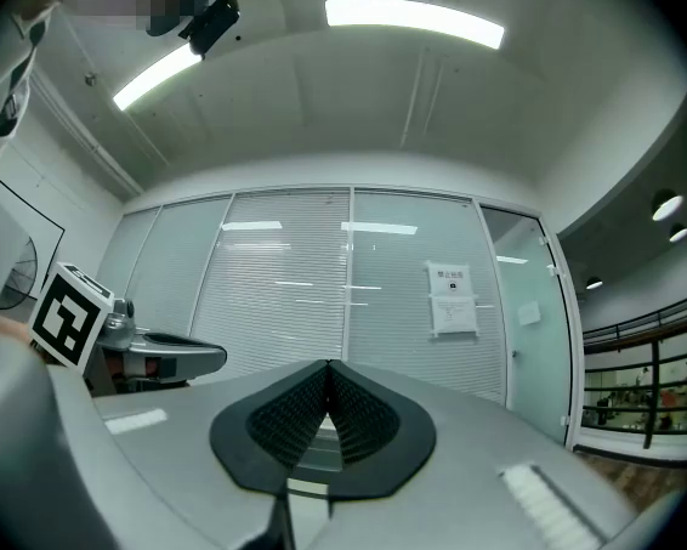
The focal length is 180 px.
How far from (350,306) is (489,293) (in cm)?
98.2

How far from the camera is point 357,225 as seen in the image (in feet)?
4.237

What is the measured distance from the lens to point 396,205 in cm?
135.8

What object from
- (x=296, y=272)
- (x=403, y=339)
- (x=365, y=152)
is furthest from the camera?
(x=365, y=152)

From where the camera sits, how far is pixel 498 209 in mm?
1408

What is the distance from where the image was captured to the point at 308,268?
1.172 metres

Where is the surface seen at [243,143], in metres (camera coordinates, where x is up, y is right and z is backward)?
(1.586, -1.188, -1.726)

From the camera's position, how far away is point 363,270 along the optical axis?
1166 mm

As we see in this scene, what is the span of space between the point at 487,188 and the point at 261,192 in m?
2.149

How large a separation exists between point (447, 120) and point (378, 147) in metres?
0.888

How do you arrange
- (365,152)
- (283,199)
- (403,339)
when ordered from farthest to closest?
(365,152) > (283,199) > (403,339)

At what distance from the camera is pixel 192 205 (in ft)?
4.738

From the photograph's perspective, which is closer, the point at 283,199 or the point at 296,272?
the point at 296,272

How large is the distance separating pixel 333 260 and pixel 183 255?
1286mm

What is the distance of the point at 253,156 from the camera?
164.0 centimetres

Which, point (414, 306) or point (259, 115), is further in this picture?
point (259, 115)

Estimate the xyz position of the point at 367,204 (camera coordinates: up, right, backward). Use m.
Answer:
(0.546, 0.187, -1.363)

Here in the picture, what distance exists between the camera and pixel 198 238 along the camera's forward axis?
1.286 metres

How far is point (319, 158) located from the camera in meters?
1.572

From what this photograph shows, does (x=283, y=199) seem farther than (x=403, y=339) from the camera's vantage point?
Yes

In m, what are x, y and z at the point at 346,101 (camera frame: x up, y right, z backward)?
(1.781, 0.058, -1.448)

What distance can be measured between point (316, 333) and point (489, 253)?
54.84 inches

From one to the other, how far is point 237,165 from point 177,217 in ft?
2.745
